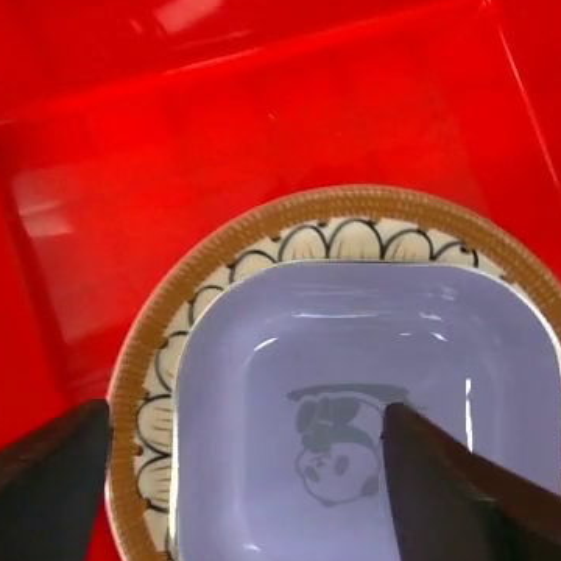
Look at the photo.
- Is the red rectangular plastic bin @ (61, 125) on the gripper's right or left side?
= left
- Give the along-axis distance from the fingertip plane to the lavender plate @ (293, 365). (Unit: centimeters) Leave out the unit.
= 6.4
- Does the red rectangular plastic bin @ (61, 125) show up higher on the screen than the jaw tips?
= yes
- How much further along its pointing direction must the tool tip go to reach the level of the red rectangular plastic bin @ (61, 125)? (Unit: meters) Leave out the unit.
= 0.163
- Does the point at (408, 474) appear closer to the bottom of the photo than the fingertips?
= yes
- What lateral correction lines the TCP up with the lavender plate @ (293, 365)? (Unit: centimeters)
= right: 1.5
